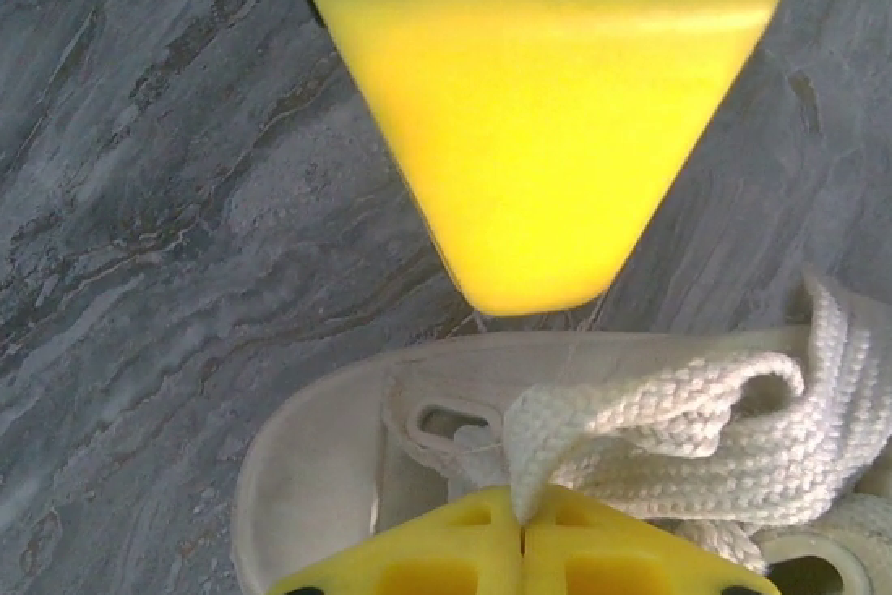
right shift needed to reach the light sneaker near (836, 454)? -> Yes
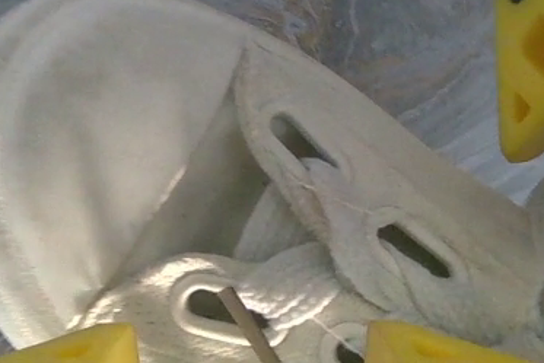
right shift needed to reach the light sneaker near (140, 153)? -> No
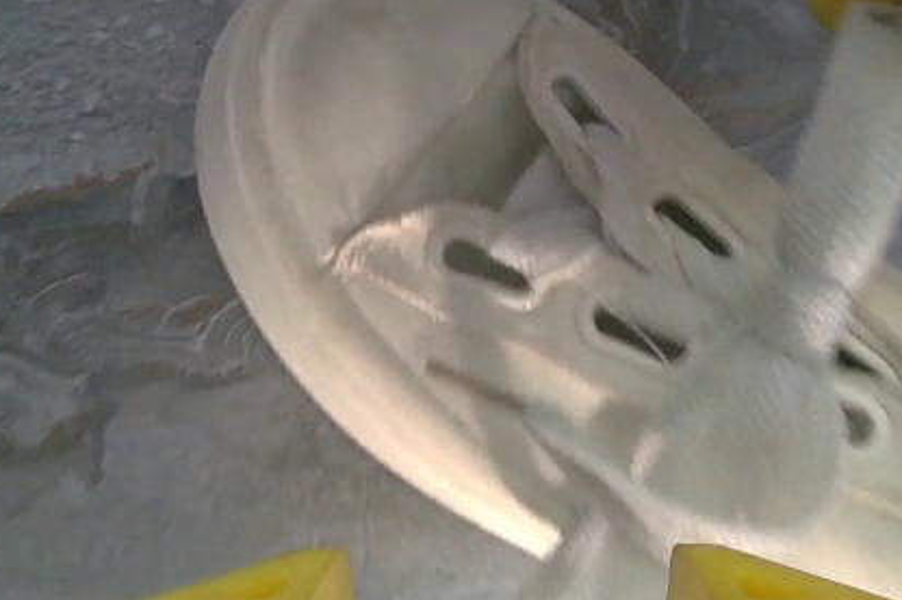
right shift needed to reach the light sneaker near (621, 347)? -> Yes
